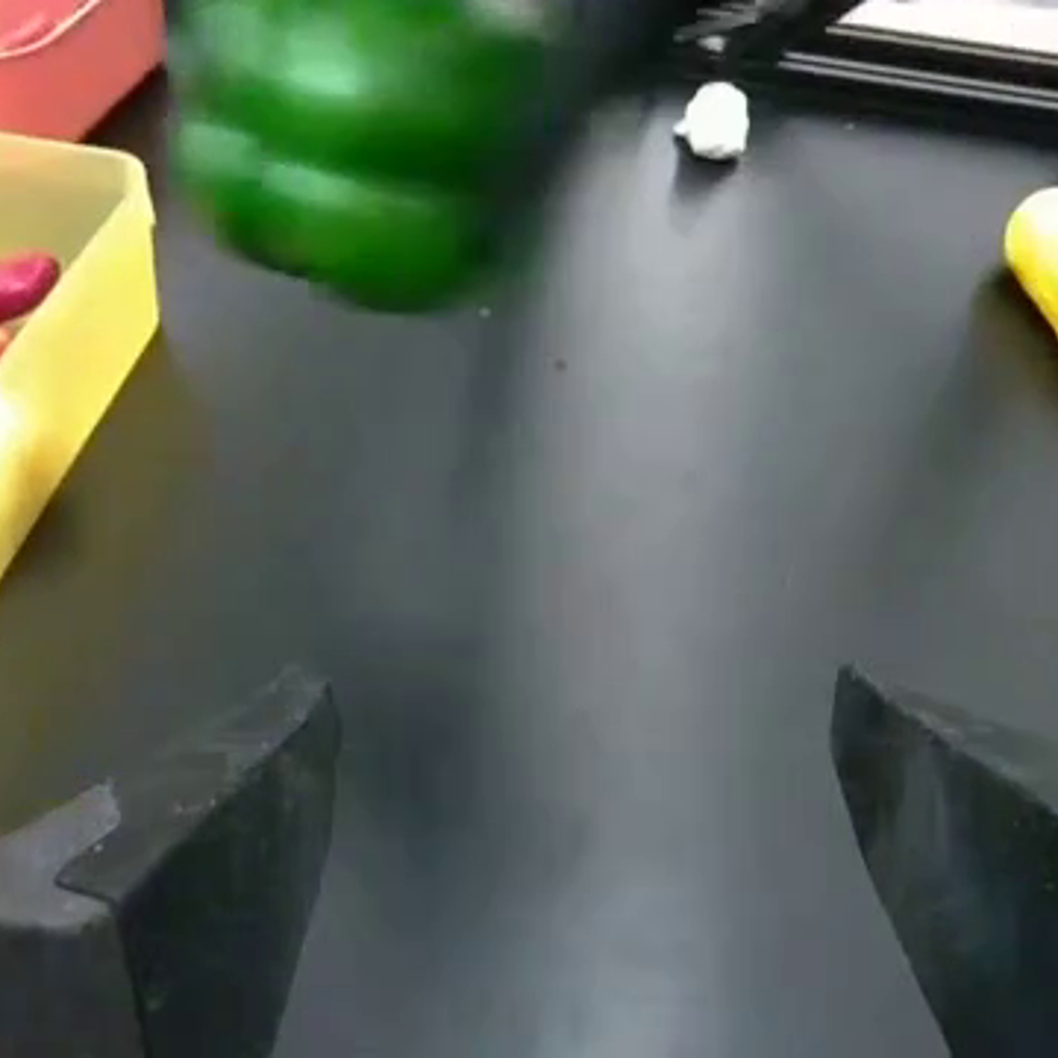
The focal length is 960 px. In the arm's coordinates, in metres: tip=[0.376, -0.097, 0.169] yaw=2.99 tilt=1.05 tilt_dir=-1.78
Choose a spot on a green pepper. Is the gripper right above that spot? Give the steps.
Green pepper: pixel (357, 92)
Going straight down, the gripper lands at: (483, 1045)
Error right in the image: about -0.038 m
Error up in the image: about 0.117 m
Image right, in the arm's axes = (cos(yaw), sin(yaw)) = (cos(2.99), sin(2.99)) = (-0.989, 0.151)
Image up, in the arm's axes = (-sin(yaw), cos(yaw)) = (-0.151, -0.989)
Move = error right * image right + error up * image up = -0.038 * (-0.989, 0.151) + 0.117 * (-0.151, -0.989) = (0.020, -0.121) m
Goal = tip + move = (0.376, -0.097) + (0.020, -0.121) = (0.396, -0.218) m
Distance to move = sqrt(0.020^2 + (-0.121)^2) = 0.123 m
Lined up (within 0.02 m)? 0.123 >= 0.02, so no
